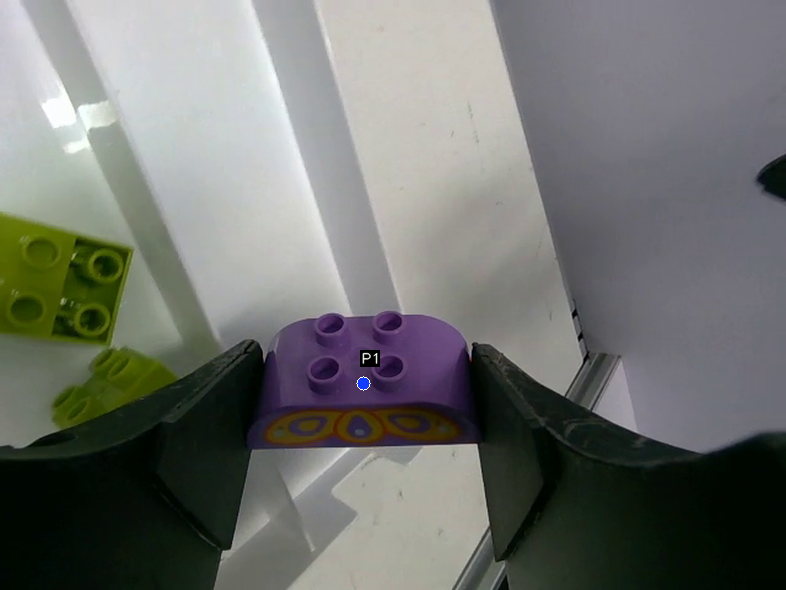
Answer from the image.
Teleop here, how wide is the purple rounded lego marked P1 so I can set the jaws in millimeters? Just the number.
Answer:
35
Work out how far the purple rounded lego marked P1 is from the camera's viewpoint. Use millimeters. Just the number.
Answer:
120
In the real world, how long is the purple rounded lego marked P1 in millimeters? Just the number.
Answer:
54
